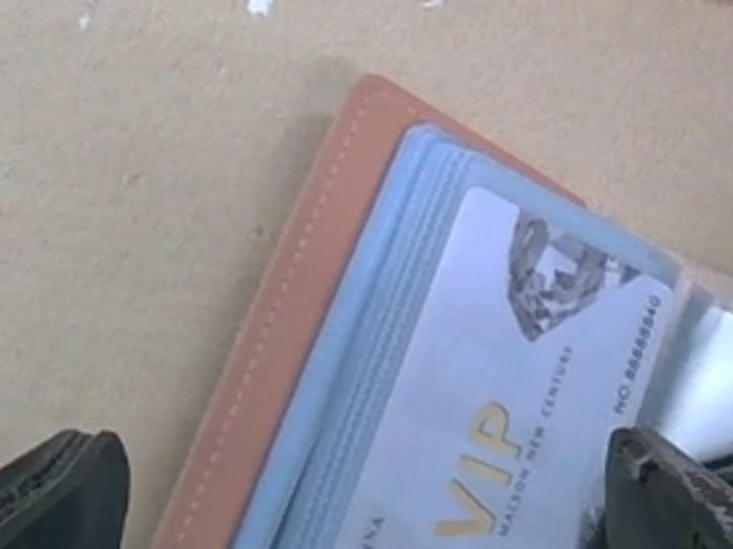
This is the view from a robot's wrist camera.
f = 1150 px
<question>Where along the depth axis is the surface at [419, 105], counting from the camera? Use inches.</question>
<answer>8.8</answer>
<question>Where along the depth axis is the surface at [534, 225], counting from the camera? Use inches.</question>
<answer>8.6</answer>
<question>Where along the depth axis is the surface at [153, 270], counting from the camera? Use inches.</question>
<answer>8.4</answer>
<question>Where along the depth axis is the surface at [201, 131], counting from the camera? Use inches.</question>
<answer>8.6</answer>
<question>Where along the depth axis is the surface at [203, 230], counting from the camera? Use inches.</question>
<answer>8.6</answer>
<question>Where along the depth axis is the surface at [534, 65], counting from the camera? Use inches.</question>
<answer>9.5</answer>
